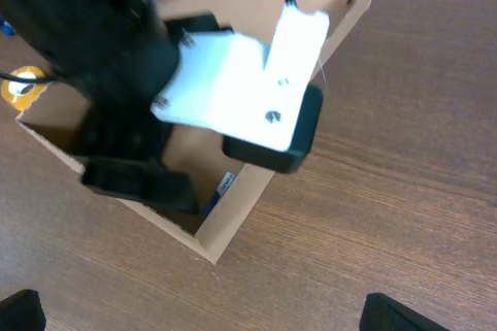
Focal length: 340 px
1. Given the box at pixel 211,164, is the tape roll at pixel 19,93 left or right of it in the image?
Left.
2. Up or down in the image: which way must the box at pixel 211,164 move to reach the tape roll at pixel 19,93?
Up.
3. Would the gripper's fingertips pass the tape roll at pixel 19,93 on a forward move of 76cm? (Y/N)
Y.
